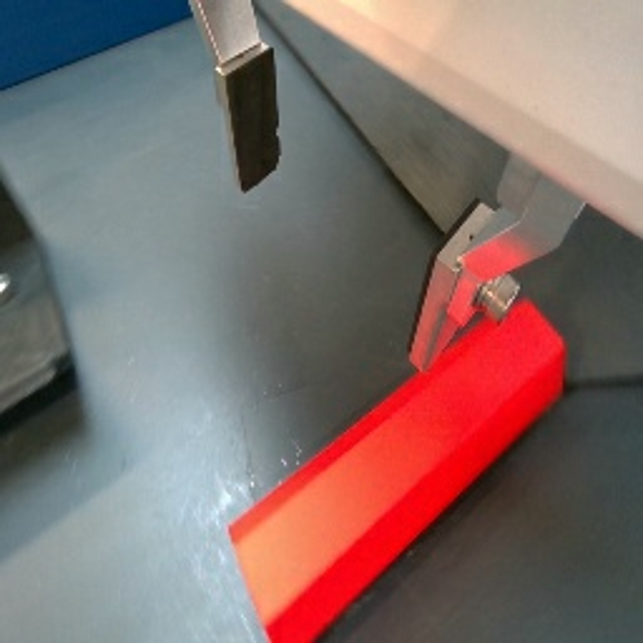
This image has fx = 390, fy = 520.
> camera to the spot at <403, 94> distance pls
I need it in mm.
I'd say 252mm.
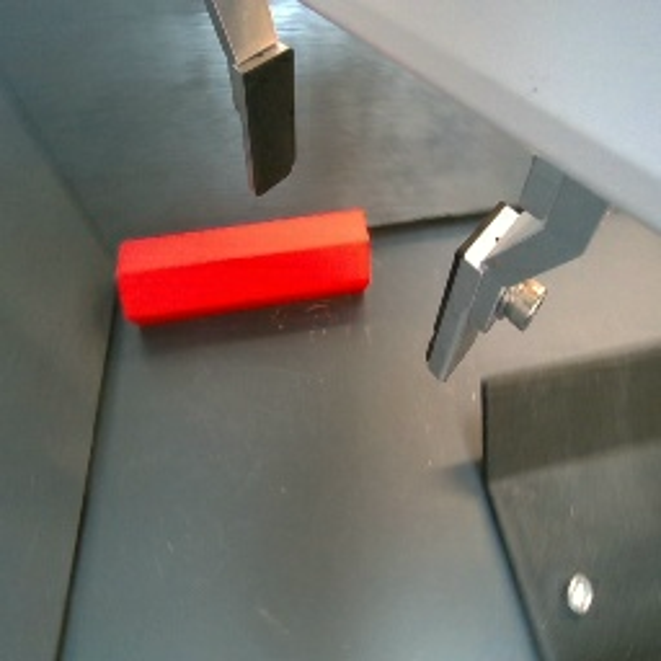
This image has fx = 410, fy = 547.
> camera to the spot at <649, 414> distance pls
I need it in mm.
I'd say 212mm.
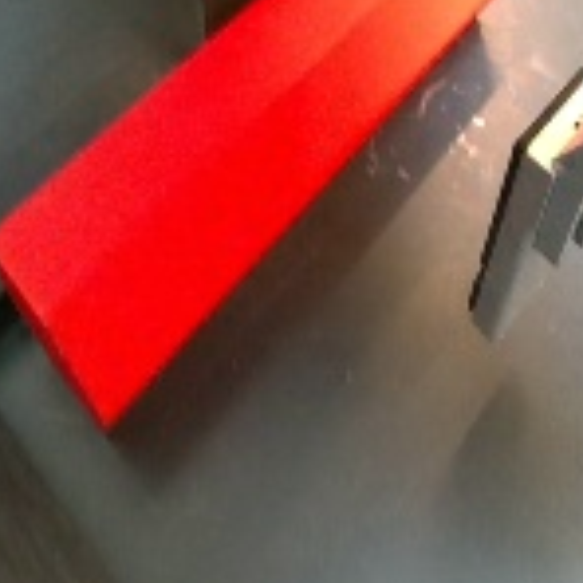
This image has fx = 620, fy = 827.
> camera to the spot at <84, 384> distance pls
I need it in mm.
I'd say 118mm.
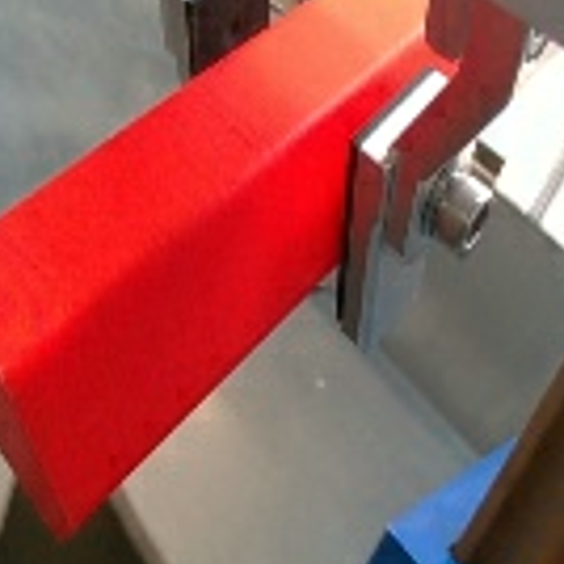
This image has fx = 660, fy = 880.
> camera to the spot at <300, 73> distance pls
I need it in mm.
I'd say 121mm.
